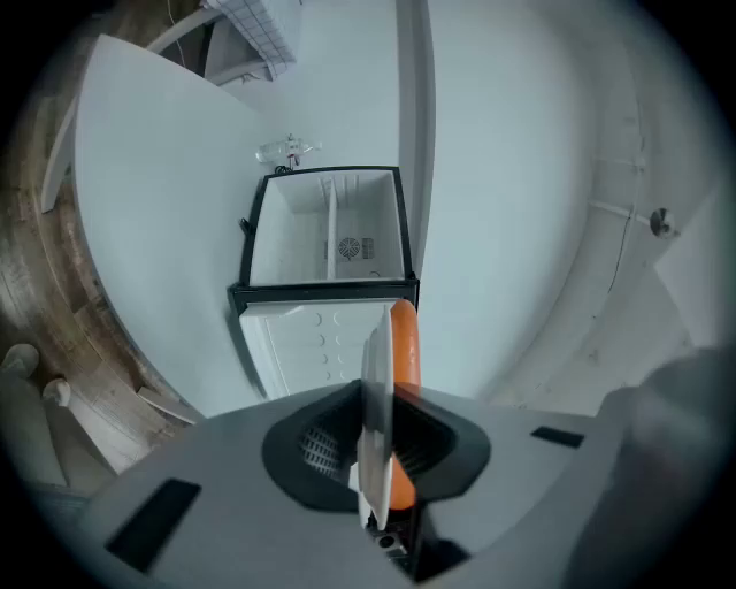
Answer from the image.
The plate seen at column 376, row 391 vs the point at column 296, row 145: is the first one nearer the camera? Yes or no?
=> yes
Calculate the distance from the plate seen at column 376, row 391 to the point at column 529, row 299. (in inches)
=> Close to 71 inches.
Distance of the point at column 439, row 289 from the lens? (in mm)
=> The depth is 1118 millimeters.
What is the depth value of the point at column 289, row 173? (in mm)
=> It's roughly 482 millimeters from the lens.
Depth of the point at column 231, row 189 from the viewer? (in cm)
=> The depth is 36 centimeters.
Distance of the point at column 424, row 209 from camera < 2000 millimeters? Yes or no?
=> yes
